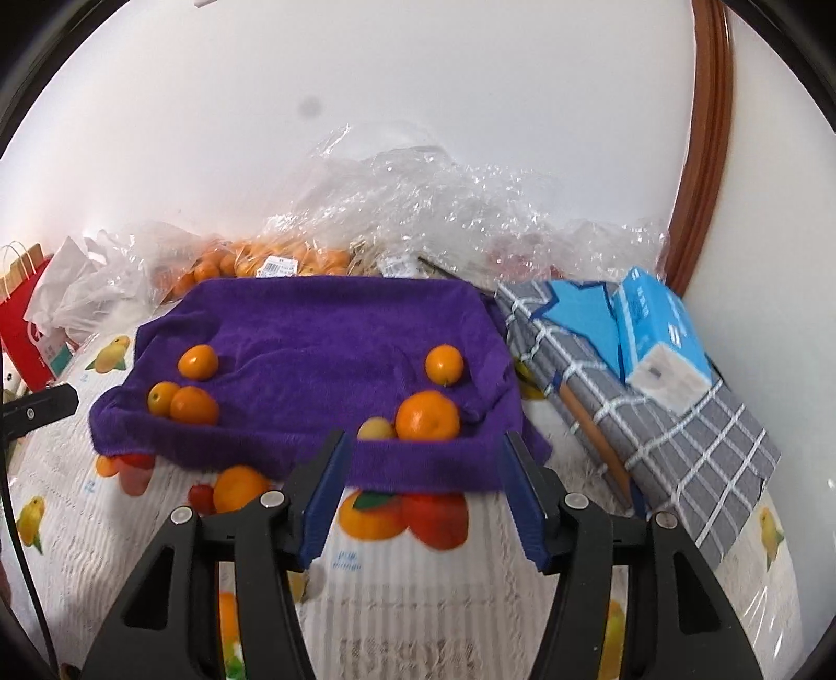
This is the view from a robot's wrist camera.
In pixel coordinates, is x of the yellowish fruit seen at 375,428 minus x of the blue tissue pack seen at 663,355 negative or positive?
negative
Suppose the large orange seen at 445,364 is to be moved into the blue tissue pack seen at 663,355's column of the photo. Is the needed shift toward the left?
no
